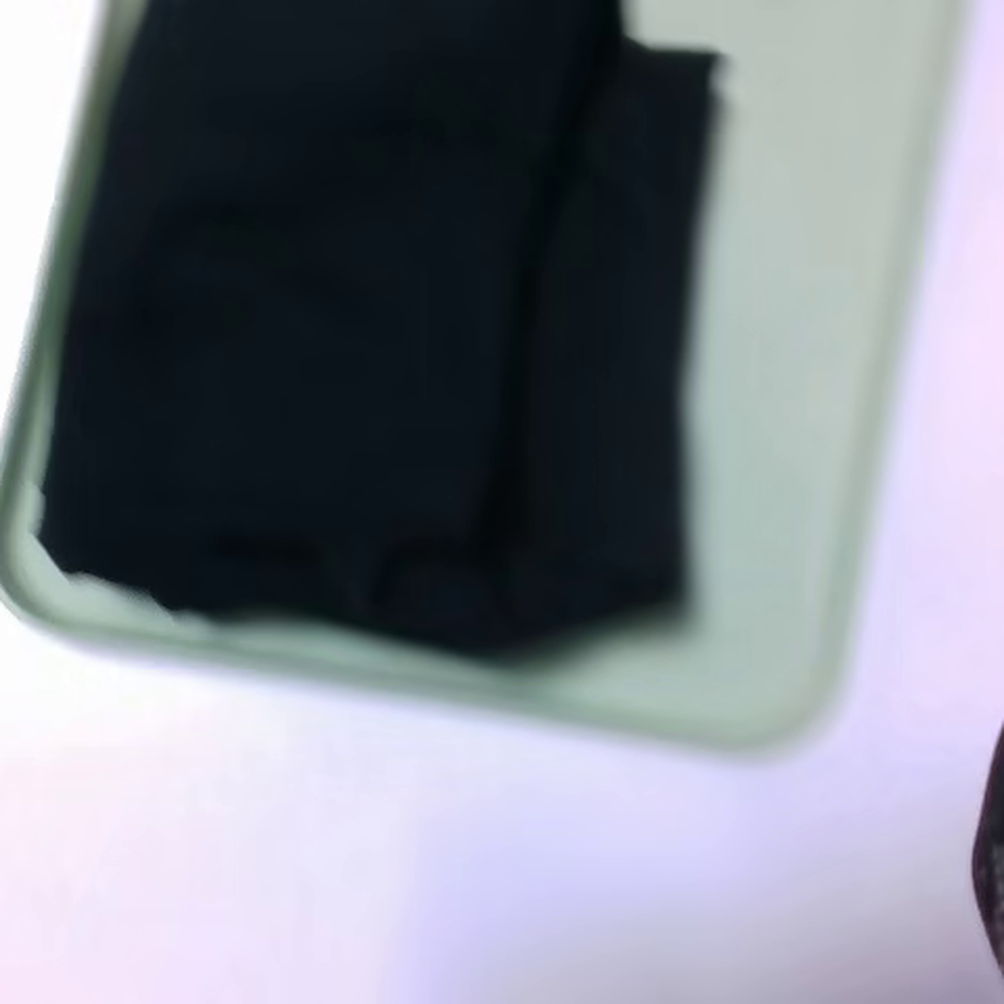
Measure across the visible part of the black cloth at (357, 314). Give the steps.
Actual span ≈ 18.6 cm
Edge pixels: (74, 299), (682, 333)
Span in pixels = √((682 - 74)² + (333 - 299)²) = 609 px
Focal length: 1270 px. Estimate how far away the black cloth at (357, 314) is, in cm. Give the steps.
Distance = focal length × actual span / span in pixels = 1270 × 18.6 / 609 = 38.8 cm
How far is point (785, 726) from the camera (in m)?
0.393
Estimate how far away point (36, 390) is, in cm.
40.7
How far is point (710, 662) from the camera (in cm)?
39.7
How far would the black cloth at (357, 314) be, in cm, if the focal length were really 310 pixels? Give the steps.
Distance = focal length × actual span / span in pixels = 310 × 18.6 / 609 = 9.5 cm
